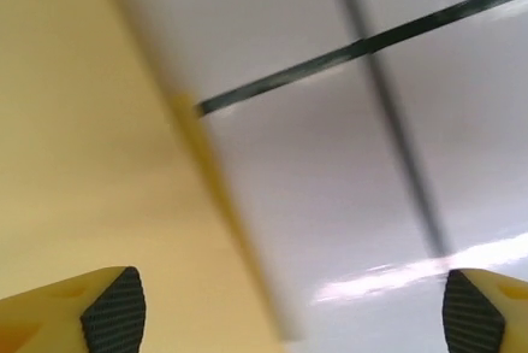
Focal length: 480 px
Gripper needs to go left or right to reach the paper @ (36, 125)?
A: left B: right
A

Would moving the gripper 3 cm in its pointing direction leave it still before the paper?
A: Yes B: No
A

